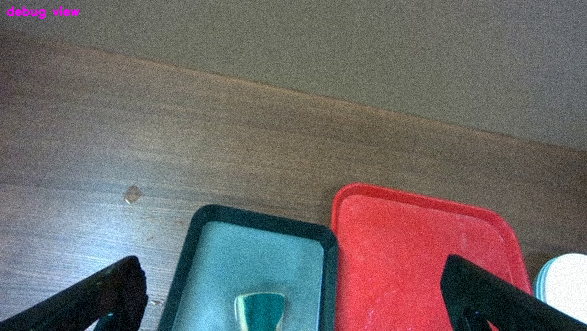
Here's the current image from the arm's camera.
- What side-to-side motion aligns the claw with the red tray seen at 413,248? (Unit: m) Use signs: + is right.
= +0.175
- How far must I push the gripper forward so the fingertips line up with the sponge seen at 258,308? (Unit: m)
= 0.158
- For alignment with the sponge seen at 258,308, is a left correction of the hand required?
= yes
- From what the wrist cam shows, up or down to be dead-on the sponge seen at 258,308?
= down
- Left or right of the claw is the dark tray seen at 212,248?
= left
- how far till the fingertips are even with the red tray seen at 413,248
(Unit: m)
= 0.267
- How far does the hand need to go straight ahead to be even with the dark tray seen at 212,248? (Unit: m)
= 0.229
